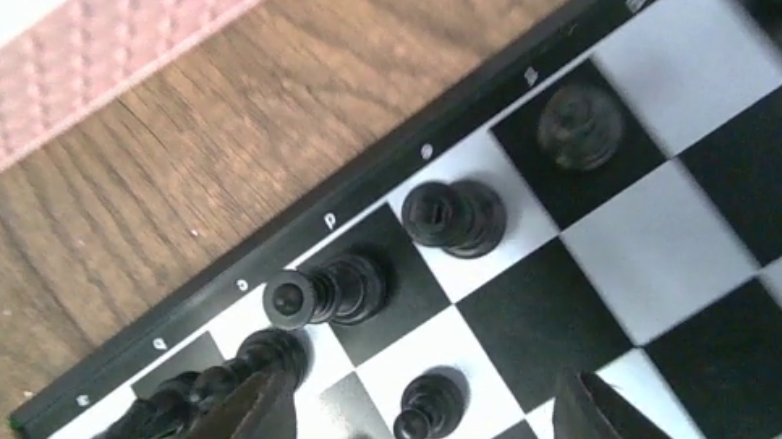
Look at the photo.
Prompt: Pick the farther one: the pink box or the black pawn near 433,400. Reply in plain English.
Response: For the pink box versus the black pawn near 433,400, the deeper object is the pink box.

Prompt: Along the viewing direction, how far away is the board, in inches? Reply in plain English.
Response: The board sits 5.6 in from the camera.

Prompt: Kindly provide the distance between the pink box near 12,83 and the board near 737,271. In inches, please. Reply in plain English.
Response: The 3D distance between the pink box near 12,83 and the board near 737,271 comes to 7.8 in.

